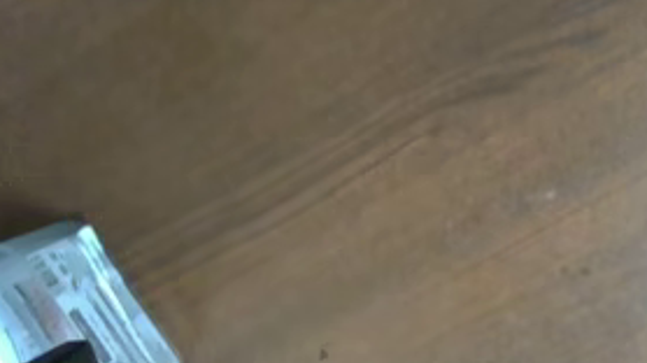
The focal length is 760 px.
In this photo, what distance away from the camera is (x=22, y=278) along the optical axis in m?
0.382

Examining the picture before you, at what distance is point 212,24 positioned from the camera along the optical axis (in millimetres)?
410

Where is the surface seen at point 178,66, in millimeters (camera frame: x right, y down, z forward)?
(-75, -62, 420)

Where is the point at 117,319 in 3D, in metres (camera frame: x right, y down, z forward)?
(-0.102, 0.069, 0.421)

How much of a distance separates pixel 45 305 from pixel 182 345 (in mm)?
94

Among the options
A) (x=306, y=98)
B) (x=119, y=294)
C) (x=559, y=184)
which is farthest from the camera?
(x=119, y=294)

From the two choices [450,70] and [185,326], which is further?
[185,326]

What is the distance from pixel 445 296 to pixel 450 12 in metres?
0.152

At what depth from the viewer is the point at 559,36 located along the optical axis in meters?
0.364

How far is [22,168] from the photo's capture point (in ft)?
1.501

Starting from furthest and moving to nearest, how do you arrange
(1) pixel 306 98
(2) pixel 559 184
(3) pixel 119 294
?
1. (3) pixel 119 294
2. (1) pixel 306 98
3. (2) pixel 559 184

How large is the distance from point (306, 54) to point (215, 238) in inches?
4.49

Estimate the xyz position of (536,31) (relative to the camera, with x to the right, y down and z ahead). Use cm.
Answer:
(10.8, -7.6, 36.7)

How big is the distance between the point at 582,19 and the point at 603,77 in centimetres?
3.2

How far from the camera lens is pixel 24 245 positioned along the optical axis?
406 millimetres

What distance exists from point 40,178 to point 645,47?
0.335 m

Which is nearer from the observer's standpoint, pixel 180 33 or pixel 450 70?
pixel 450 70

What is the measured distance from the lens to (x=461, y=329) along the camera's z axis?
0.412 meters

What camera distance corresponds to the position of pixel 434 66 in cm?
38.5

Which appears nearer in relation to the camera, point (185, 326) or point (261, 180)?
point (261, 180)

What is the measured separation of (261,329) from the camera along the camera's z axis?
442 millimetres

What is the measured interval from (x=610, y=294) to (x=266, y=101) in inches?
8.25

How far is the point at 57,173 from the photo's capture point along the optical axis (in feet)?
1.484
